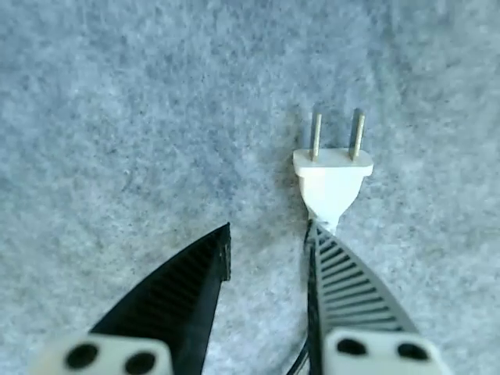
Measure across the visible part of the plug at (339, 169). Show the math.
Actual size ≈ 2.4 cm
Opposite edges: (298, 177), (373, 164)
Apparent size = √((373 - 298)² + (177 - 164)²) = 76 px
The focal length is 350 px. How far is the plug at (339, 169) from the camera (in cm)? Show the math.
Depth = focal length × actual size / apparent size = 350 × 2.4 / 76 = 11.1 cm
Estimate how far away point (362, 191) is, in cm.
12.5
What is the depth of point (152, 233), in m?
0.133
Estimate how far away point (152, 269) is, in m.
0.140
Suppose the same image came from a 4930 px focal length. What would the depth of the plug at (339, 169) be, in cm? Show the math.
Depth = focal length × actual size / apparent size = 4930 × 2.4 / 76 = 155.7 cm
